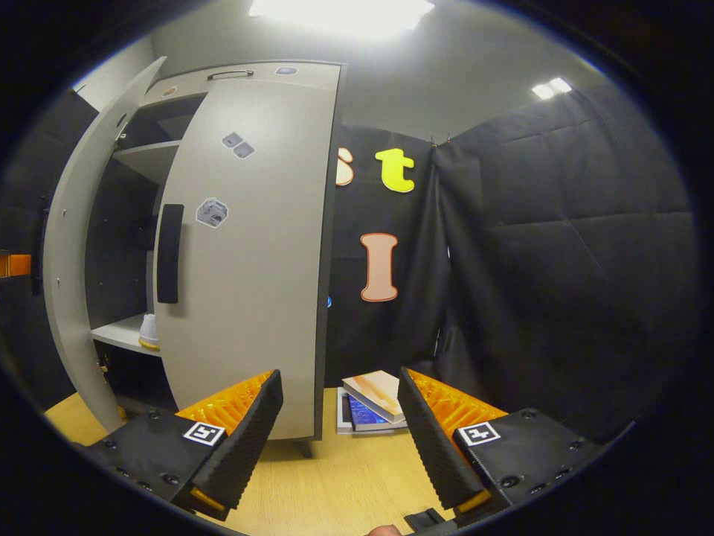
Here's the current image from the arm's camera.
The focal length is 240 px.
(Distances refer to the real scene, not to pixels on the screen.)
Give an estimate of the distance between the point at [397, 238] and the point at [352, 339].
53.2 cm
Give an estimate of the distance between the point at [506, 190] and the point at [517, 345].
59.9 cm
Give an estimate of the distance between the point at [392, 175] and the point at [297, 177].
82.7 cm
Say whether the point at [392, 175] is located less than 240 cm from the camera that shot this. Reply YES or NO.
YES
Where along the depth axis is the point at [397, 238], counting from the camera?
103.3 cm
